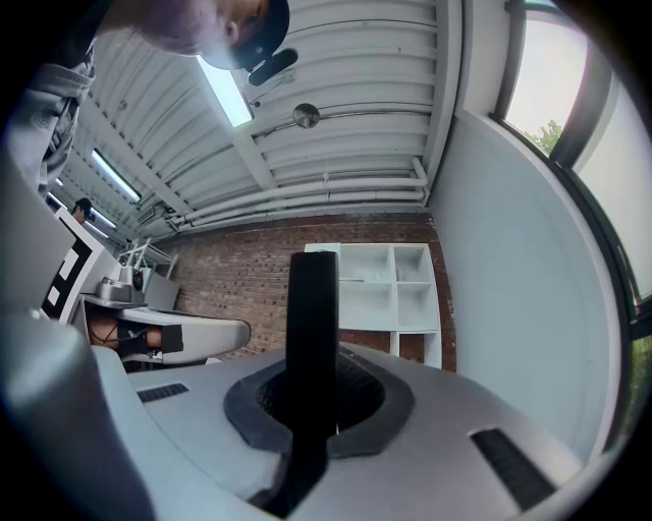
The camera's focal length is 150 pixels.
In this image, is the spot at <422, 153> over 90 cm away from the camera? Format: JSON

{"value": true}

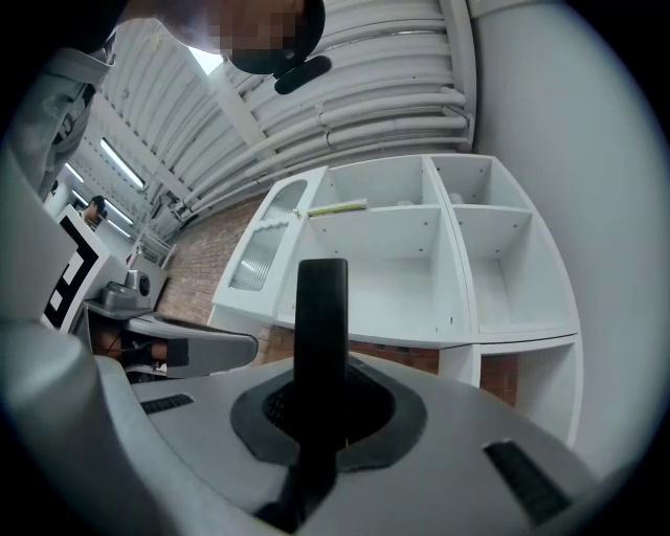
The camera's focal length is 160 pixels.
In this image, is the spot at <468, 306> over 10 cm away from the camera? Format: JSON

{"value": true}

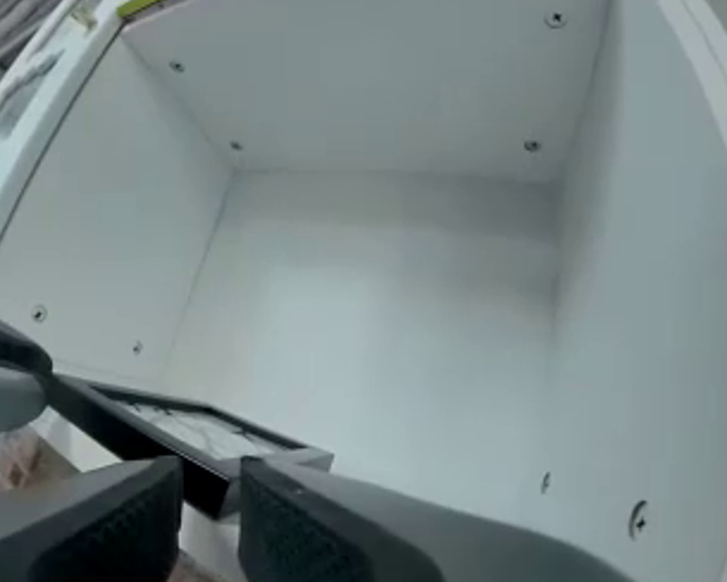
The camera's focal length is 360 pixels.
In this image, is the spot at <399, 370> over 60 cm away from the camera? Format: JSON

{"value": false}

